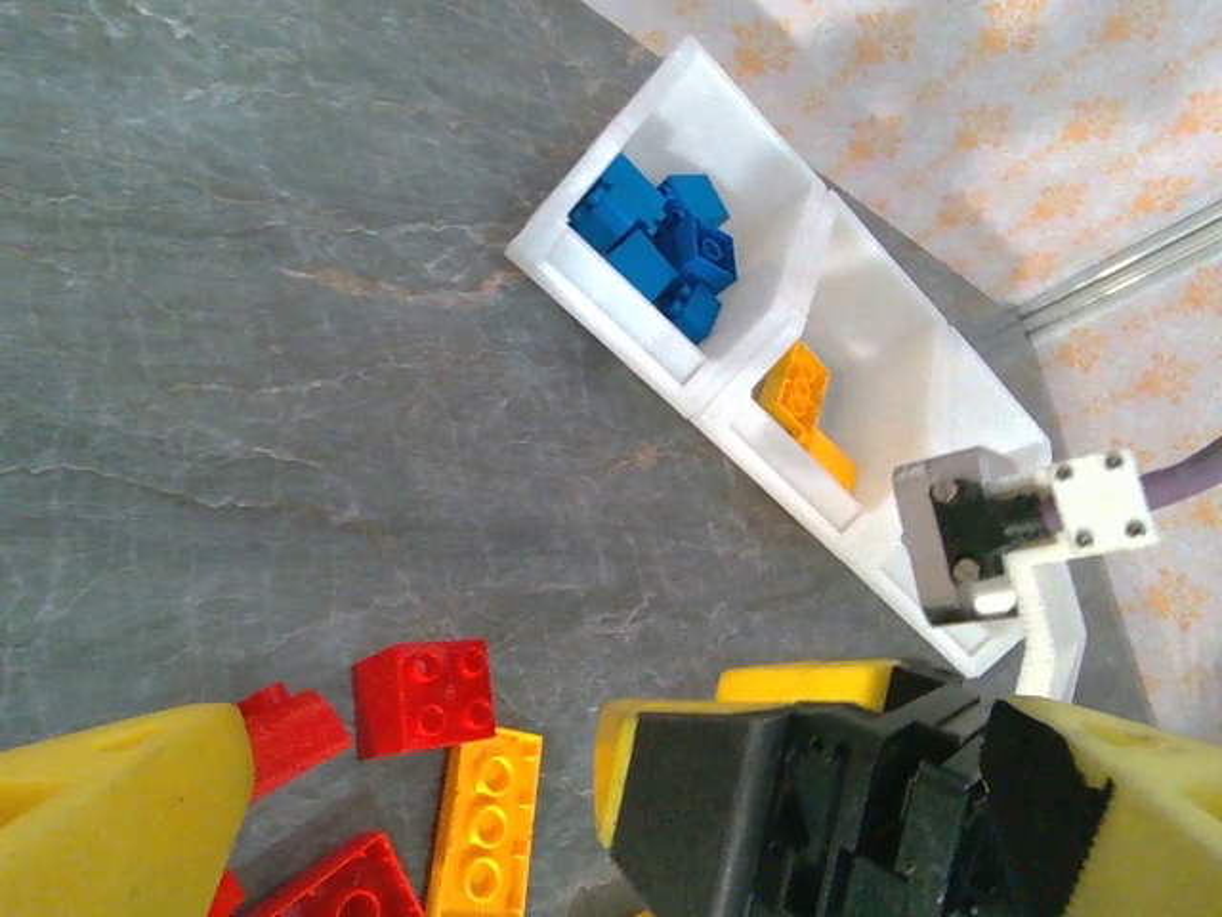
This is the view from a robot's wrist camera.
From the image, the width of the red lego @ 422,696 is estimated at 30 millimetres.
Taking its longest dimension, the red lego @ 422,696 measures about 45 millimetres.
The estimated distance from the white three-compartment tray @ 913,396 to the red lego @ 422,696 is 340 millimetres.
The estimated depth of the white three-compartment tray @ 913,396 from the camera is 443 millimetres.
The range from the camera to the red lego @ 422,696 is 227 millimetres.
